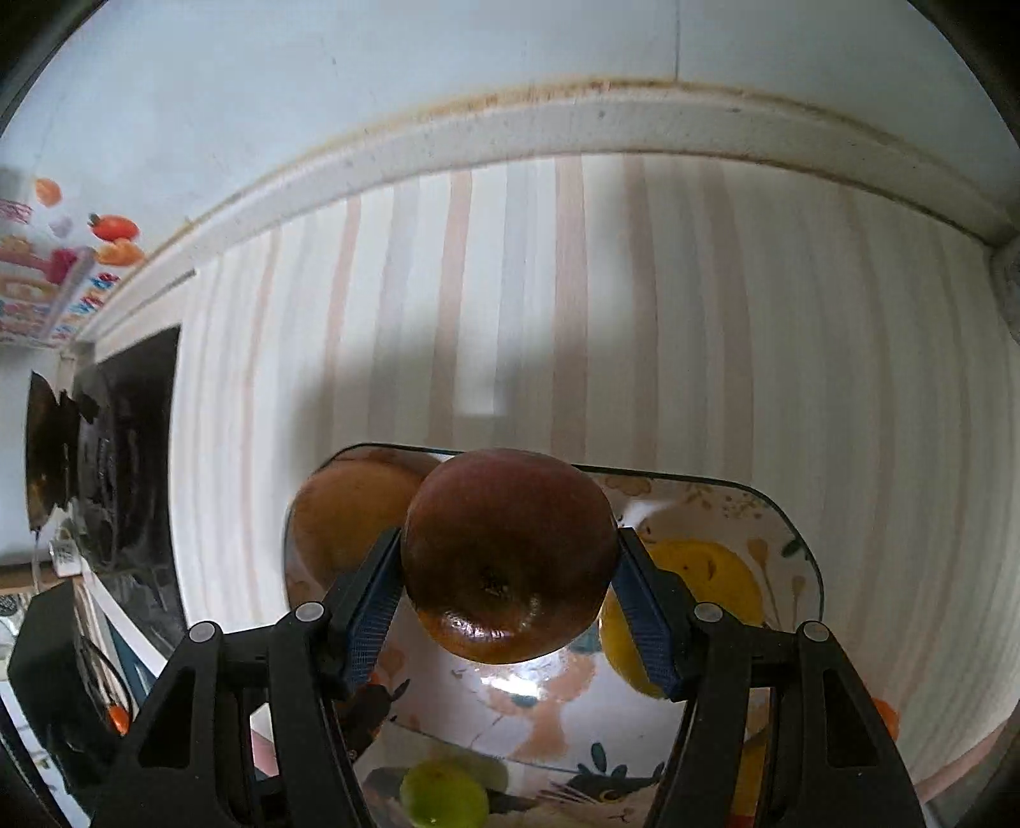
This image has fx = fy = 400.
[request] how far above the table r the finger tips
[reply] The drop is 5.5 cm.
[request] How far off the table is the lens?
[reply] It's 18.1 cm up.
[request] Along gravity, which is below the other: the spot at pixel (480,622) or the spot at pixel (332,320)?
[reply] The spot at pixel (332,320) is lower.
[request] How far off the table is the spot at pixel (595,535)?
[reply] Its height is 8.4 cm.
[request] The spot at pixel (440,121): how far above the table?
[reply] It's 4.1 cm up.
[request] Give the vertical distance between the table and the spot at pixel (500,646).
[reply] Its height is 9.1 cm.
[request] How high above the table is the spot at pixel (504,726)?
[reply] It's 1.7 cm up.
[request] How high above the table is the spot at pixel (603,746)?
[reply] Its height is 1.9 cm.
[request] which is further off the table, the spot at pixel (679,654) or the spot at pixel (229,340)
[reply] It's the spot at pixel (679,654).
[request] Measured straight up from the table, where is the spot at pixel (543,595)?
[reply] Its height is 9.3 cm.
